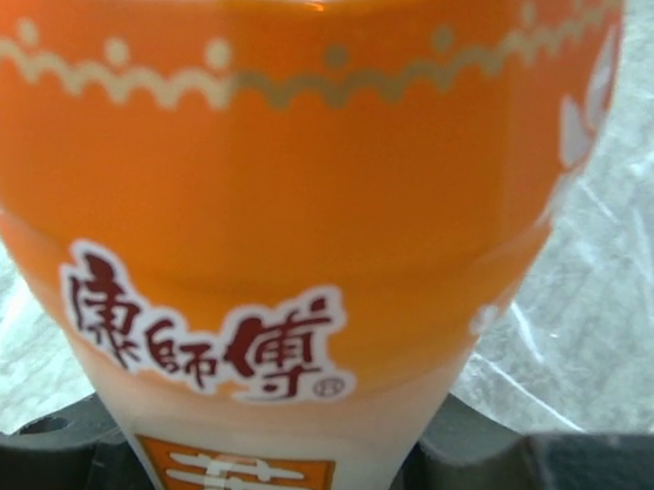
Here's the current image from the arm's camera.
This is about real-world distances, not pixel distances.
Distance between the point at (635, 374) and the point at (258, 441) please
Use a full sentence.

The point at (635, 374) and the point at (258, 441) sit about 9.6 inches from each other.

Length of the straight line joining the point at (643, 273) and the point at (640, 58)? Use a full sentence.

The vector from the point at (643, 273) to the point at (640, 58) has a length of 6.2 inches.

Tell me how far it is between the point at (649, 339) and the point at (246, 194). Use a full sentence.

In the real scene, the point at (649, 339) and the point at (246, 194) are separated by 10.7 inches, point to point.

